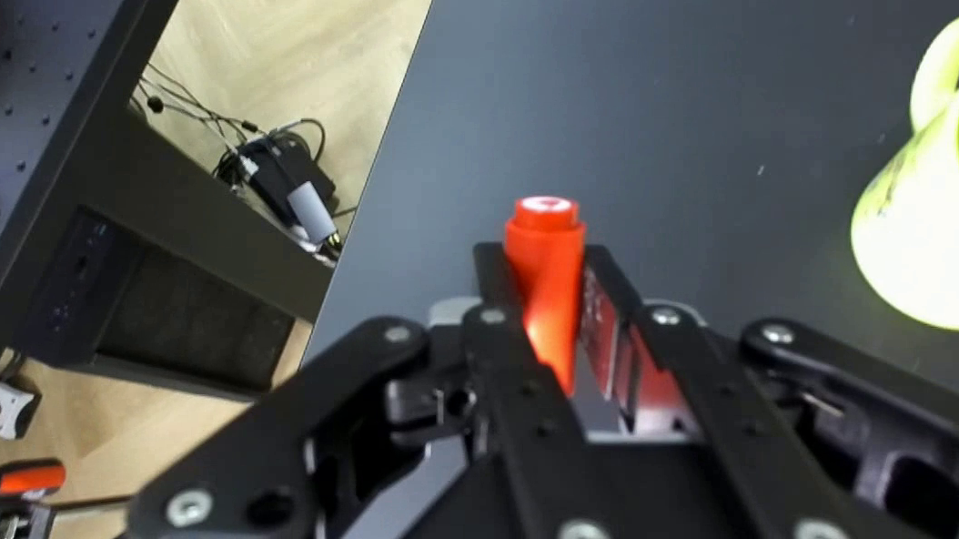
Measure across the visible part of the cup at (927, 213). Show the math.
True span ≈ 12.4 cm
Opposite edges: (927, 49), (927, 322)
Apparent span = 322 - 49 = 273 px
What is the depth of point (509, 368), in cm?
10.3
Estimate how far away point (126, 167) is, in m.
0.52
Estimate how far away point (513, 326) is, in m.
0.12
